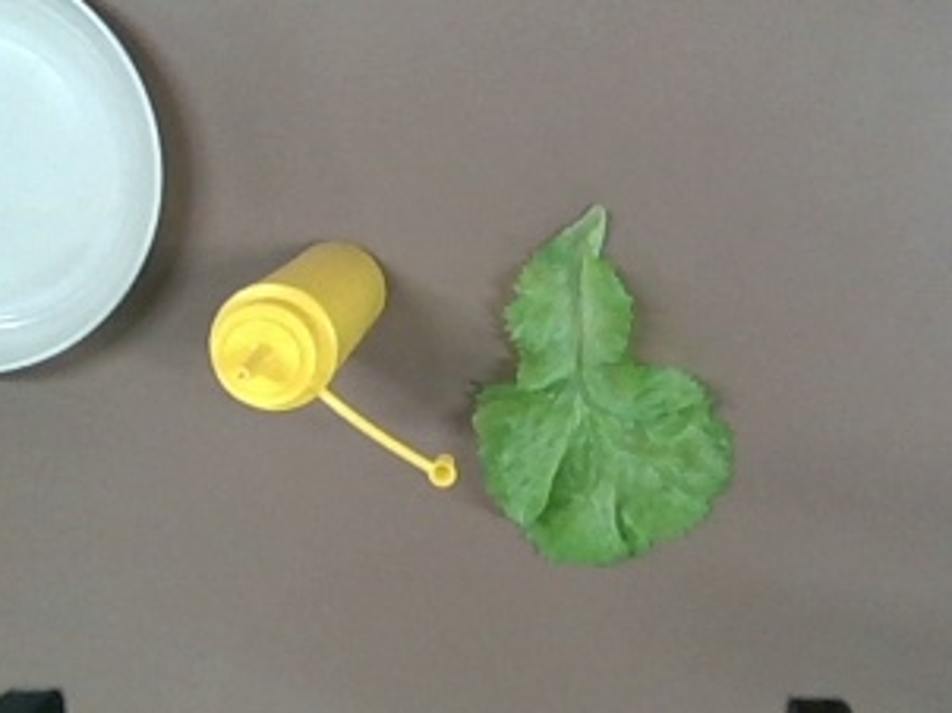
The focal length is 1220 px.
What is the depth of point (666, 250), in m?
0.577
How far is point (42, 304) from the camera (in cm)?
58.0
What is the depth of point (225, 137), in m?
0.575
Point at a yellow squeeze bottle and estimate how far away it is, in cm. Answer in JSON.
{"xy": [282, 332], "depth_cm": 43.4}
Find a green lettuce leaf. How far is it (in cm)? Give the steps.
Pixel: (606, 449)
Edge pixels: (515, 296), (655, 543)
Size in pixels = √((655 - 515)² + (543 - 296)²) = 284 px
Actual size ≈ 13.9 cm
Depth = focal length · actual size / size in pixels = 1220 · 13.9 / 284 = 59.7 cm
